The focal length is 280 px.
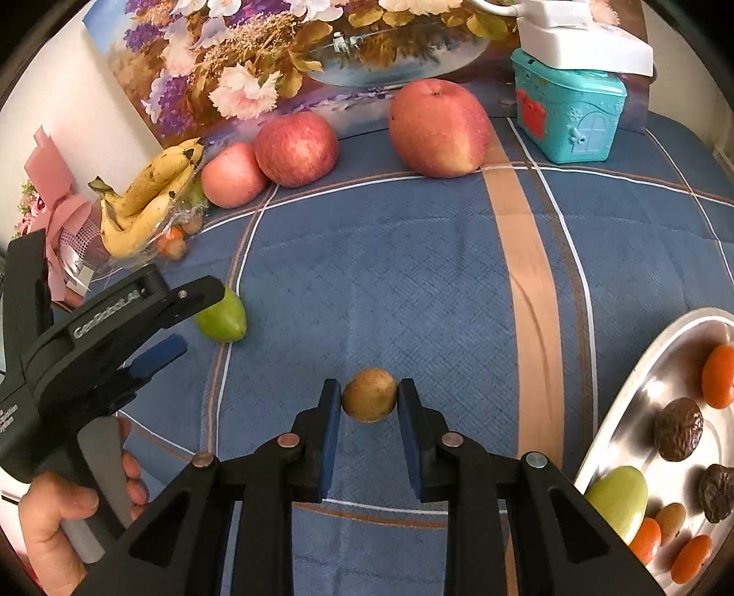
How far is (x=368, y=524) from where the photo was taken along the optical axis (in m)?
0.121

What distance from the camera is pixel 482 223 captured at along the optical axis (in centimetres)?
16.0

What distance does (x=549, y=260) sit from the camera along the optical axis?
0.136 metres

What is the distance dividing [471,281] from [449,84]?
146 millimetres

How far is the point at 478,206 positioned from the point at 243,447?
8.84 inches

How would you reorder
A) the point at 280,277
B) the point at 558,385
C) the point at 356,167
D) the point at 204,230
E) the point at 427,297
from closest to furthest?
1. the point at 558,385
2. the point at 427,297
3. the point at 280,277
4. the point at 356,167
5. the point at 204,230

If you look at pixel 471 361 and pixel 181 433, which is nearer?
pixel 471 361

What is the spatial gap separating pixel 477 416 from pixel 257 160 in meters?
0.271

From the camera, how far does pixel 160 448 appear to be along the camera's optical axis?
184mm

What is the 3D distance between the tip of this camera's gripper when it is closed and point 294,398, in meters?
0.056

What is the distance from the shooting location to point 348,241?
0.189 meters

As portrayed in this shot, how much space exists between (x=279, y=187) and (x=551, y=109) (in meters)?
0.251

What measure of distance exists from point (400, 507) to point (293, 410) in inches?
3.30

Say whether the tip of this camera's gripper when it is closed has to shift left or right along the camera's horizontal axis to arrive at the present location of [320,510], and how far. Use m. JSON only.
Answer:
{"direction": "left", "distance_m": 0.027}

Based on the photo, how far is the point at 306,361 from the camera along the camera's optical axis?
0.548ft

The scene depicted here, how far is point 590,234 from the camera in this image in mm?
132

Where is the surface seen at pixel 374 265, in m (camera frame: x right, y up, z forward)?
(0.005, 0.031, 0.175)

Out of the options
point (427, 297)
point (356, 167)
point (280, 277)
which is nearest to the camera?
point (427, 297)

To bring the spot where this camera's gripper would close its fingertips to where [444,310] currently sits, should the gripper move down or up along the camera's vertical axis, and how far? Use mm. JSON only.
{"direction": "up", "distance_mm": 39}

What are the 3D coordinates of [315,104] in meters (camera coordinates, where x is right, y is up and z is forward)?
(-0.051, 0.211, 0.221)

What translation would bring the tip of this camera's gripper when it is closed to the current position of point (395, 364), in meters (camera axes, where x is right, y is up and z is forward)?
(0.014, 0.010, 0.019)

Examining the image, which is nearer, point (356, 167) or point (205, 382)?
point (205, 382)

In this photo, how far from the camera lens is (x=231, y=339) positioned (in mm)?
183

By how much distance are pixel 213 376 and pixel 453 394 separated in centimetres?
17.1

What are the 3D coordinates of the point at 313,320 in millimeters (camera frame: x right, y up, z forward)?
(-33, -3, 175)

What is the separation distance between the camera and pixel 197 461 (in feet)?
0.198

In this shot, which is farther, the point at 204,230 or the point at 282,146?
the point at 204,230
